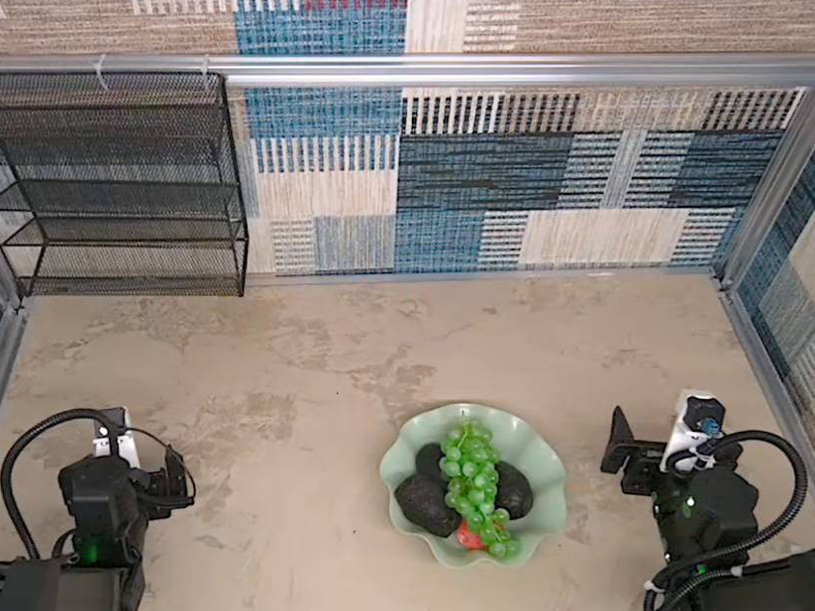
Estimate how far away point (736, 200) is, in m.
1.168
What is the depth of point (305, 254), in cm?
123.7
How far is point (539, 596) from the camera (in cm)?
89.5
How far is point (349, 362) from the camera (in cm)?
112.6
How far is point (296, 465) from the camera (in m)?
1.036
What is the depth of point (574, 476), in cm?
99.2
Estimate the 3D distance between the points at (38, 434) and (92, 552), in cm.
13.0
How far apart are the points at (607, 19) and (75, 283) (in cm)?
88.9
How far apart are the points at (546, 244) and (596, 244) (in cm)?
8.4
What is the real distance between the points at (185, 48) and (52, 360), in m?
0.503
